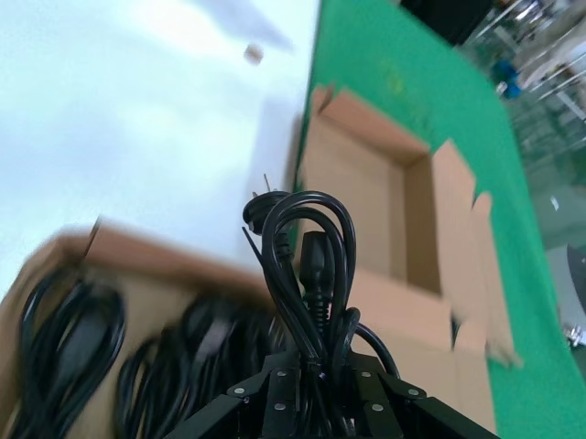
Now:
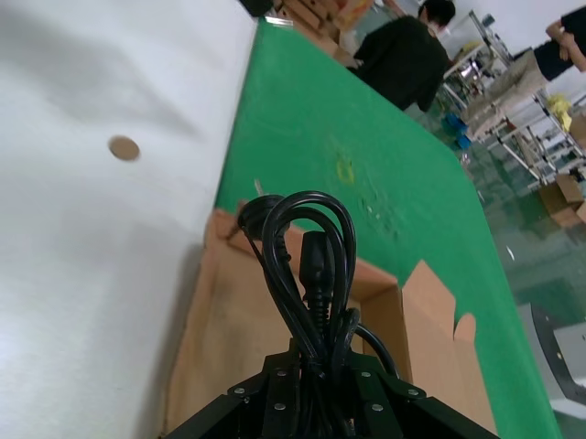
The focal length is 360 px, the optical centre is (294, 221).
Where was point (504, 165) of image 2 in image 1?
[559, 118]
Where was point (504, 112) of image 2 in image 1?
[562, 56]
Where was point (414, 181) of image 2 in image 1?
[450, 98]
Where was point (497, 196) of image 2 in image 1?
[548, 149]
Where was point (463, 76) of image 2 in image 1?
[518, 20]
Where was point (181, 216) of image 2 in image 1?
[289, 96]
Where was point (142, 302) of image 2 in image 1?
[274, 138]
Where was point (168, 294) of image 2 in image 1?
[287, 138]
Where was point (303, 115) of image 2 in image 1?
[362, 40]
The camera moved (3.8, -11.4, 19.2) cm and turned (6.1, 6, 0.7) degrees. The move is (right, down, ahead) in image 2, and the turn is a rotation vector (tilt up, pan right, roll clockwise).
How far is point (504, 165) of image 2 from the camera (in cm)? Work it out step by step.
Same point in image 1: (559, 118)
Lens distortion: small
Corrected for the turn = (559, 118) rotated by (-6.1, -6, -0.7) degrees = (499, 161)
Disparity in x = 499 − 504 = -5 px, too small to triangulate
Estimated depth ≈ 437.7 cm
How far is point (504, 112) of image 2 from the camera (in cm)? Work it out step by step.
Same point in image 1: (562, 56)
Lens distortion: small
Corrected for the turn = (562, 56) rotated by (-6.1, -6, -0.7) degrees = (497, 107)
Disparity in x = 497 − 504 = -7 px, too small to triangulate
Estimated depth ≈ 348.3 cm
